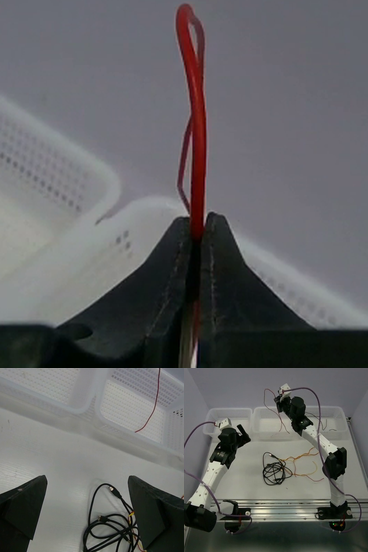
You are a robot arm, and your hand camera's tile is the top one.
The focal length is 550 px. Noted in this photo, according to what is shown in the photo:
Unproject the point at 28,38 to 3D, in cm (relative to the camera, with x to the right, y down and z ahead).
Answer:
(-14.9, -14.1, 52.9)

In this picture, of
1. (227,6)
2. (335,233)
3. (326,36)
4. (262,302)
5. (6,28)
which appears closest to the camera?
(262,302)

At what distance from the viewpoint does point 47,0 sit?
48.6 centimetres

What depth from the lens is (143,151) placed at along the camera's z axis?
52.2cm

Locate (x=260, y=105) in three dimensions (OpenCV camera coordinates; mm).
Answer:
(59, -60, 414)

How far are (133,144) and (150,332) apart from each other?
456 mm

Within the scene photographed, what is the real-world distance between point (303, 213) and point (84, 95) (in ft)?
0.77

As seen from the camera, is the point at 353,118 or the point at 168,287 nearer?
the point at 168,287

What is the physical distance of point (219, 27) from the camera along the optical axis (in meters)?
0.40

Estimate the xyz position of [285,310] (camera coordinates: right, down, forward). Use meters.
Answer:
(0.016, 0.019, 0.084)

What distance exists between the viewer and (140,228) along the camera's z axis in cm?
50.5

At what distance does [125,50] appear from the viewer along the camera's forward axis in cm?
46.4

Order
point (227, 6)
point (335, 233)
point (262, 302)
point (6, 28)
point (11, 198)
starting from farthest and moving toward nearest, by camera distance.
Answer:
point (11, 198)
point (6, 28)
point (335, 233)
point (227, 6)
point (262, 302)

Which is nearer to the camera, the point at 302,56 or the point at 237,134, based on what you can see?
the point at 302,56

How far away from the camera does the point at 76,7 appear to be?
18.52 inches

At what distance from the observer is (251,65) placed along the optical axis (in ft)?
1.31

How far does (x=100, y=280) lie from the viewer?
1.628ft

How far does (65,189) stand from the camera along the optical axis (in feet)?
1.90

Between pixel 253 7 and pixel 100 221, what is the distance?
232mm

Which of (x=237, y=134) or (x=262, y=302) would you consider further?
(x=237, y=134)

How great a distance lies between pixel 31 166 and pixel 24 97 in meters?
0.07

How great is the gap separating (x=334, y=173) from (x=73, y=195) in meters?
0.28

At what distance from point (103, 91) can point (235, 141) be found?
5.57 inches
